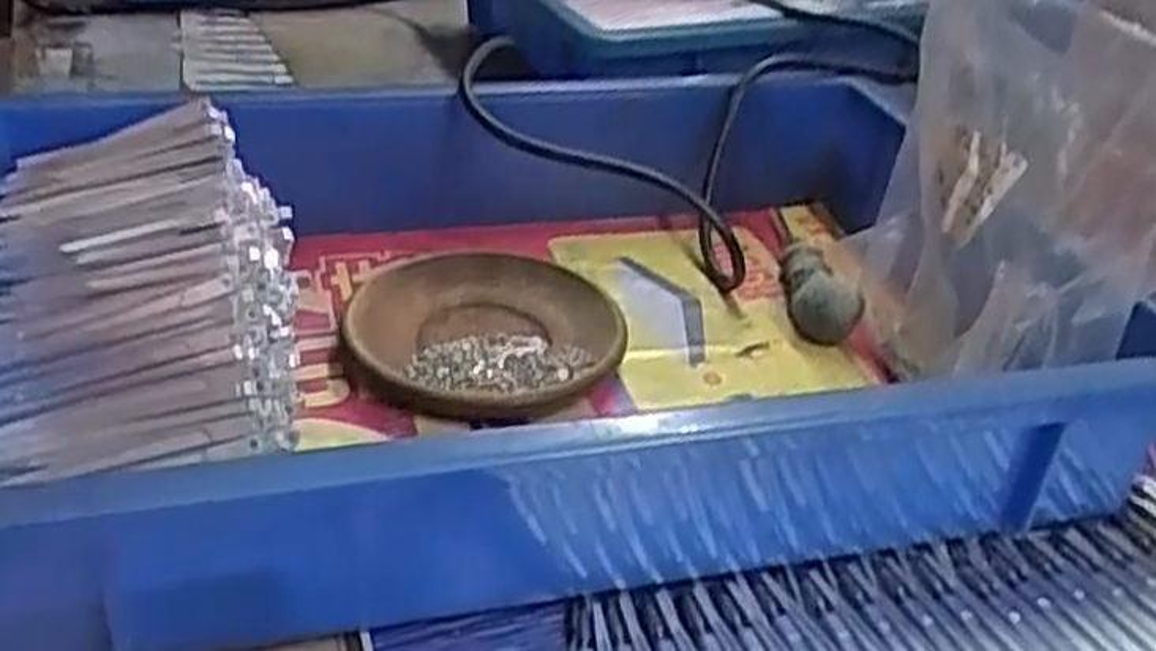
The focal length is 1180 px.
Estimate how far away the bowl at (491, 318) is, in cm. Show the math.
Opposite edges: (341, 335), (627, 335)
True size ≈ 12.0 cm
Size in the image = 627 - 341 = 286 px
Depth = focal length × true size / size in the image = 1180 × 12.0 / 286 = 49.5 cm
